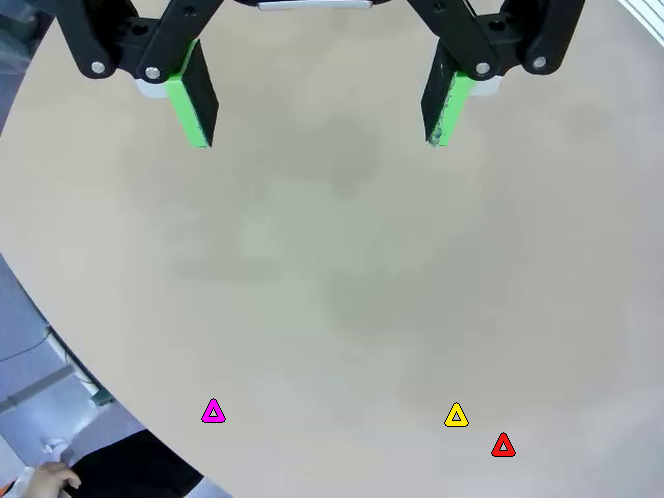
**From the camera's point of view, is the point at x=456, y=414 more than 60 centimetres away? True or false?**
False

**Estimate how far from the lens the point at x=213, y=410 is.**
29.2 centimetres

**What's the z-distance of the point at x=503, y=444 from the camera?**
25.5 centimetres

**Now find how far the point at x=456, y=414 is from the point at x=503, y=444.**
5.7 centimetres

